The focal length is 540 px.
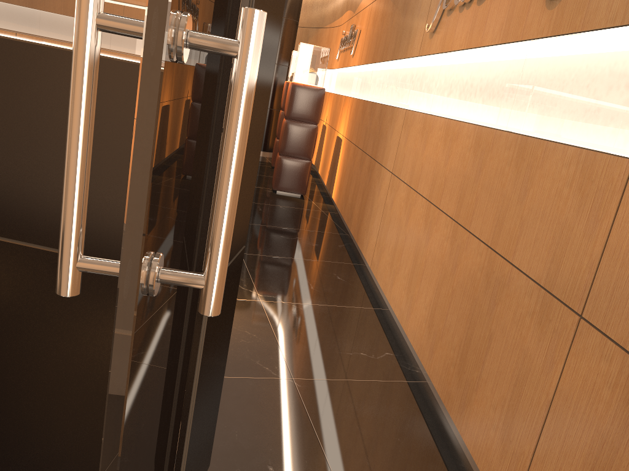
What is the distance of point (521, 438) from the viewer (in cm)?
197

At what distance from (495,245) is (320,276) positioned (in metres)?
2.23

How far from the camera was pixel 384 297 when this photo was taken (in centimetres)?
425

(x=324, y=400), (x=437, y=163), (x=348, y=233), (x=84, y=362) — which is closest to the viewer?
(x=84, y=362)

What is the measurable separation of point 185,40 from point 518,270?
76.8 inches

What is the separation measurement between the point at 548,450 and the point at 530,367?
0.97 ft

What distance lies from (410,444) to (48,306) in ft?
5.66

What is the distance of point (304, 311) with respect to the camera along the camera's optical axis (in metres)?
3.74

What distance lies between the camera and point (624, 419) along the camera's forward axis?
150 cm

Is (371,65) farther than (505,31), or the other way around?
(371,65)

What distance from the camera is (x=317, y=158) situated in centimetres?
983

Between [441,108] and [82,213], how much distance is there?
3.18m

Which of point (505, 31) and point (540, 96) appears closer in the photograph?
point (540, 96)

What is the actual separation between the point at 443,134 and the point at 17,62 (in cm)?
251

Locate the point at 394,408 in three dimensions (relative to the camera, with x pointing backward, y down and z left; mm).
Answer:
(-2767, 881, -404)

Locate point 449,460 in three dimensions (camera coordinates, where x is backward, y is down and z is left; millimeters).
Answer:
(-2442, 1009, -605)

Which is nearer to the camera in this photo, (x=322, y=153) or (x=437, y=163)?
(x=437, y=163)

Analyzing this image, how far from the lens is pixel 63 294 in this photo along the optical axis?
0.57m

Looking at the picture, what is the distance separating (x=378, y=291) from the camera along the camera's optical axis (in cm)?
442

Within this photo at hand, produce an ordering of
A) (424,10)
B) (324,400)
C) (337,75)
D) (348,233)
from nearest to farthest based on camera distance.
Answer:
(324,400) < (424,10) < (348,233) < (337,75)

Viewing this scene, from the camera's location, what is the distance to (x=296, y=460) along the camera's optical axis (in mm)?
2244

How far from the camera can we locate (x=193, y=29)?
597 millimetres

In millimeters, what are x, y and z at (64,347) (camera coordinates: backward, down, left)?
(-1522, 313, 698)
